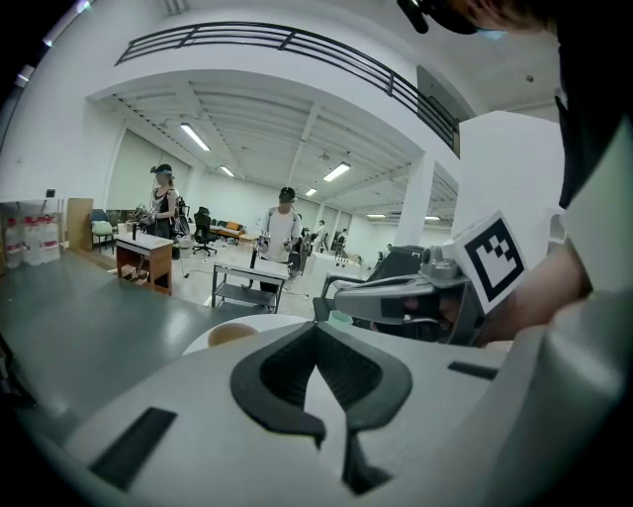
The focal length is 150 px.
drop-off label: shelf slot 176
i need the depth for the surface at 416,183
Approximately 1.60 m.
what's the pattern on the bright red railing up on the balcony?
the railing is black, with plain horizontal bars
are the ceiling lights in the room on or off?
the ceiling lights are on.
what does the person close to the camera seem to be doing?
using hand-held grippers at a table
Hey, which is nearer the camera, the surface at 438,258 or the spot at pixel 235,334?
The surface at 438,258.
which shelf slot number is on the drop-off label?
the label says shelf slot 176.
